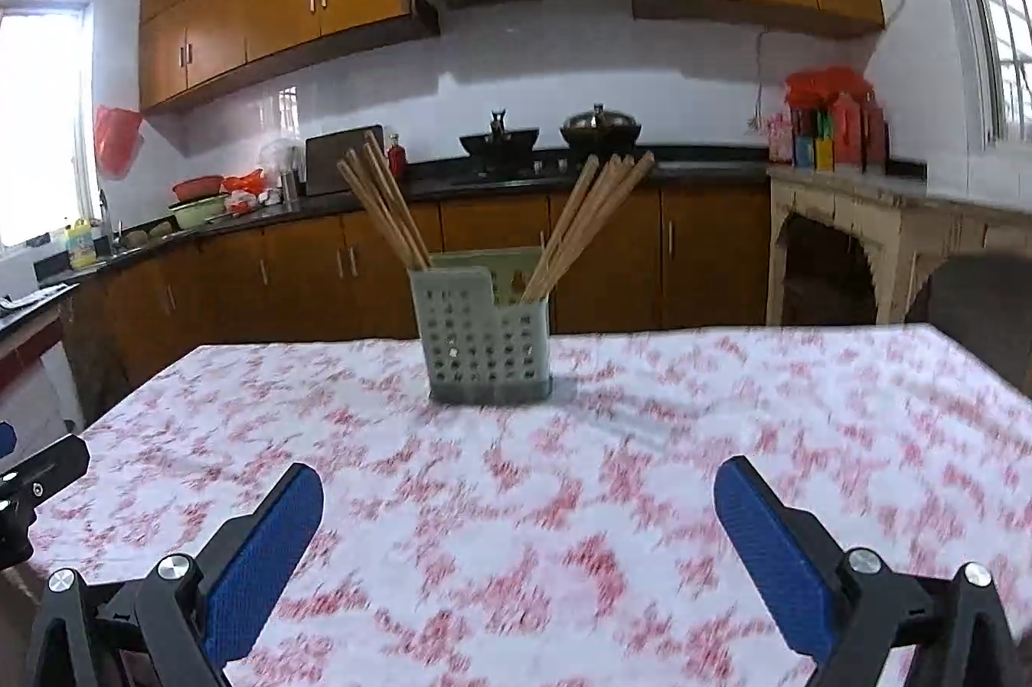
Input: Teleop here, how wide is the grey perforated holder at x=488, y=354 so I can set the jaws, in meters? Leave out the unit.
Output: 0.126
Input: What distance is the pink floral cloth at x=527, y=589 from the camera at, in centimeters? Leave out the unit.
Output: 26.0
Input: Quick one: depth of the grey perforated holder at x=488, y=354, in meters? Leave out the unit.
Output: 0.457
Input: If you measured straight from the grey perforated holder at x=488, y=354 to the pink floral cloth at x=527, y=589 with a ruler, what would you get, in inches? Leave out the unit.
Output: 9.5
